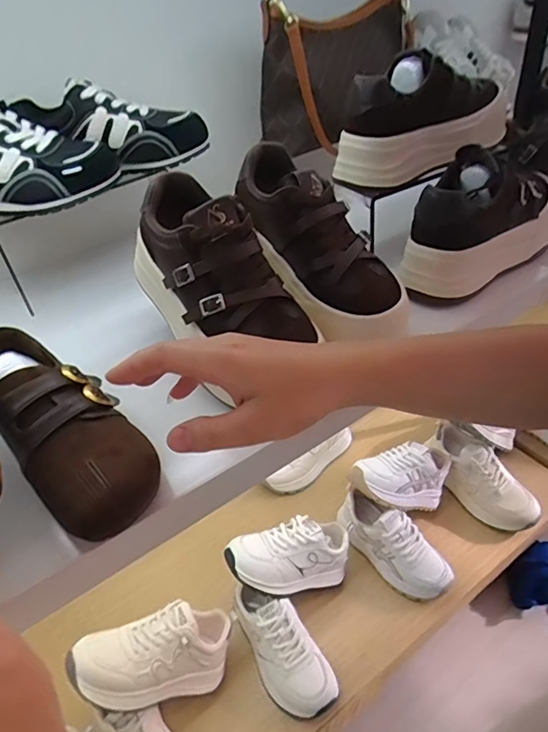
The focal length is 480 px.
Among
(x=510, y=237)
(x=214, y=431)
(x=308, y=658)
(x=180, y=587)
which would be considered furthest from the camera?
(x=180, y=587)

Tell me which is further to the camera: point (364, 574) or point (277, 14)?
point (364, 574)

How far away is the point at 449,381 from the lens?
321 mm

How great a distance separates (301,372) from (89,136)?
462 millimetres

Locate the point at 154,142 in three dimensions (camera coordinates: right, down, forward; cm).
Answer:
(-14.4, -26.8, 58.1)

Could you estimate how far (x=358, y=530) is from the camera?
0.872 metres

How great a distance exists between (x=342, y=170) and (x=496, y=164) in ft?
0.527

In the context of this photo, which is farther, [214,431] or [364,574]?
[364,574]

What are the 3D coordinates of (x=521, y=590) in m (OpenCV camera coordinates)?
(0.445, 0.404, 0.873)

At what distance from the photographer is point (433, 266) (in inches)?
19.78

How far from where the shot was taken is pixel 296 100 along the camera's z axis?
0.691 m

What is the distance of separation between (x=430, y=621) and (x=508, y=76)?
98.5 centimetres

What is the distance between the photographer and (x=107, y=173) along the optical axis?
0.580 m

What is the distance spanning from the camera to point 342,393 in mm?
298

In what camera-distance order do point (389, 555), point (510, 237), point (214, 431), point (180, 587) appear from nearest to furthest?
point (214, 431) → point (510, 237) → point (389, 555) → point (180, 587)

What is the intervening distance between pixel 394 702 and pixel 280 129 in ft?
3.154

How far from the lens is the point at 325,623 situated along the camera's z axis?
809mm

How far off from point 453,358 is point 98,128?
500mm

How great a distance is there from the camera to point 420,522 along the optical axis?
3.053ft

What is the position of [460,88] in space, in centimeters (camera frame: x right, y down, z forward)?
(22.2, -33.0, 57.8)

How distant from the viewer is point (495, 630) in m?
0.869

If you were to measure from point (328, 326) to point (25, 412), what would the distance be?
26.2cm

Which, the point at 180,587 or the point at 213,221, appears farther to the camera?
the point at 180,587
